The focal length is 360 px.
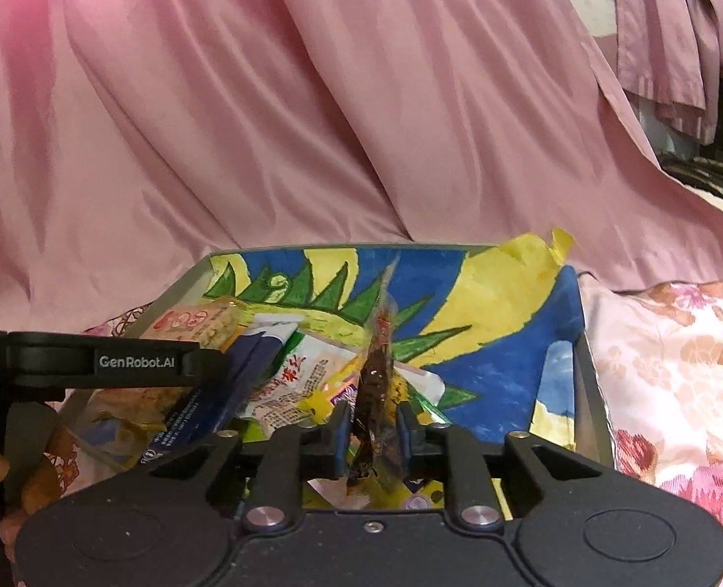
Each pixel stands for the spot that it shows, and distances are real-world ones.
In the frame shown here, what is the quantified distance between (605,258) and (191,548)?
38.1 centimetres

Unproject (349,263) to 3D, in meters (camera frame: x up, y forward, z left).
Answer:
(0.028, 0.337, 0.012)

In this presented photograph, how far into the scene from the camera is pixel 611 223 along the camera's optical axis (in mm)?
323

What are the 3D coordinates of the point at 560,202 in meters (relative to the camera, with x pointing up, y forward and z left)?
(0.106, 0.359, -0.220)

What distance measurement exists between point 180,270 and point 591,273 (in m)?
0.474

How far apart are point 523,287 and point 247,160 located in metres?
0.350

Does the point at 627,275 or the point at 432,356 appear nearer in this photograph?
the point at 432,356

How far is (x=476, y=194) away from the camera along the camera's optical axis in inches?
15.51

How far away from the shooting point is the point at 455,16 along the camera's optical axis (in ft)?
1.072

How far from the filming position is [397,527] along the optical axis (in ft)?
0.170

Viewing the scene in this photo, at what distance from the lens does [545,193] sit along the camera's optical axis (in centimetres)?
36.6

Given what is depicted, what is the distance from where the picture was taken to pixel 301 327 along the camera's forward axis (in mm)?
285

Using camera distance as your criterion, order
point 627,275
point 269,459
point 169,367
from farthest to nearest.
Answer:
point 627,275 → point 169,367 → point 269,459

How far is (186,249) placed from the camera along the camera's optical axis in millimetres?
462

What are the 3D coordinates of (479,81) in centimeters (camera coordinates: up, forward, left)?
(24.5, 35.2, -13.1)

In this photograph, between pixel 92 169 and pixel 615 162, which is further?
pixel 92 169

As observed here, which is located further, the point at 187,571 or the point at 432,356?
the point at 432,356

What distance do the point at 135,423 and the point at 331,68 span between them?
1.201 ft

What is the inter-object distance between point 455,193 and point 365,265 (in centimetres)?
15.1

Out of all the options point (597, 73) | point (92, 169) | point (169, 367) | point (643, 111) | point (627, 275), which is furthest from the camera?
point (643, 111)

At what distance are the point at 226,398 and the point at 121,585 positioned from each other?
0.551ft

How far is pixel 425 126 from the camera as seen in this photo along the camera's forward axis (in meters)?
0.369

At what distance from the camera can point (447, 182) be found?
0.393 metres
